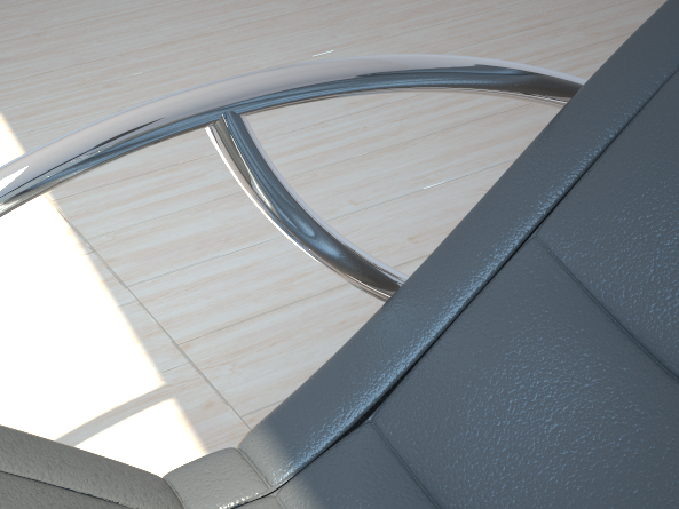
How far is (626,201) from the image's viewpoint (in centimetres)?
82

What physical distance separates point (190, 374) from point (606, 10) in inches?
85.0

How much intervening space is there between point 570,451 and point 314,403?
0.73 ft

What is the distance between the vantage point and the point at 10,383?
1.64 meters

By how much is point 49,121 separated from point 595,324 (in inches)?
89.1

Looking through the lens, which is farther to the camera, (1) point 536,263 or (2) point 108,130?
(1) point 536,263

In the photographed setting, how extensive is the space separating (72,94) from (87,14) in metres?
0.95

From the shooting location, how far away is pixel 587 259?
0.82m

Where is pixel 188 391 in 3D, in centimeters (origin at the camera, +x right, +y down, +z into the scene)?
(-24, 22, 159)

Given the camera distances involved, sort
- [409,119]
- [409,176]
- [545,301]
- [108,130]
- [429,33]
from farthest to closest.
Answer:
[429,33]
[409,119]
[409,176]
[545,301]
[108,130]

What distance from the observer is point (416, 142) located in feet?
7.97

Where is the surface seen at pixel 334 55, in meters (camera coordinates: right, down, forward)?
(-0.02, -0.60, 3.09)

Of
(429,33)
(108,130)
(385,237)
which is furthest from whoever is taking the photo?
(429,33)

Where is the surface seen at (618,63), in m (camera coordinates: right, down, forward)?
(0.24, -0.16, 0.91)

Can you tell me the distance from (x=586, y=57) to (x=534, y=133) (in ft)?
1.85

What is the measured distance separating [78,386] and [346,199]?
78 centimetres

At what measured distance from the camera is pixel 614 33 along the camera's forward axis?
9.98 feet

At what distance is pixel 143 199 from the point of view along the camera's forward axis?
226cm

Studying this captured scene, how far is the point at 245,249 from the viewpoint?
201cm

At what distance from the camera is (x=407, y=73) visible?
0.86m

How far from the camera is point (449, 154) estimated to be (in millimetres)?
2349

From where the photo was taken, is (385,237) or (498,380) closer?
(498,380)

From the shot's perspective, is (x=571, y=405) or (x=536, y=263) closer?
(x=571, y=405)
